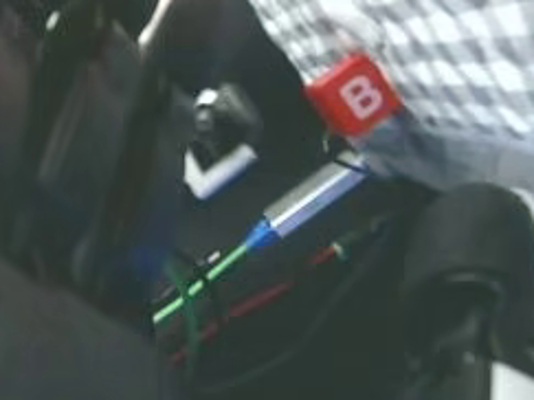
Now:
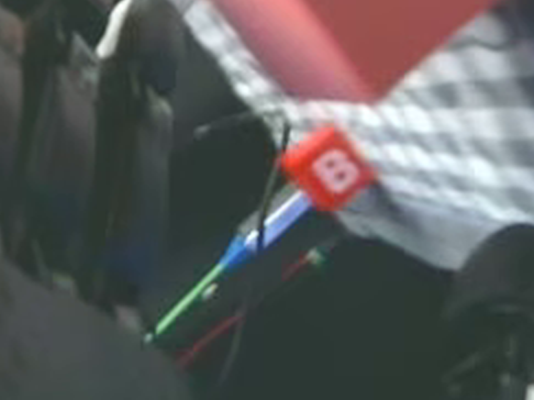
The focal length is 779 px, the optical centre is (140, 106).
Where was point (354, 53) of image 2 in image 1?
out of view
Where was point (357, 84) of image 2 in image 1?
out of view
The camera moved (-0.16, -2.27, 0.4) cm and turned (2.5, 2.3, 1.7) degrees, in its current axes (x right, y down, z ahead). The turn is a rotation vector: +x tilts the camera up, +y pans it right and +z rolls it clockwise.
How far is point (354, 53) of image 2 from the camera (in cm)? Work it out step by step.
Match in image 1: out of view, so can't triangulate
Estimated depth ≈ 12.2 cm
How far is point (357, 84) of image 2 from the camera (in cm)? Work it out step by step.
Match in image 1: out of view, so can't triangulate
Estimated depth ≈ 12.4 cm
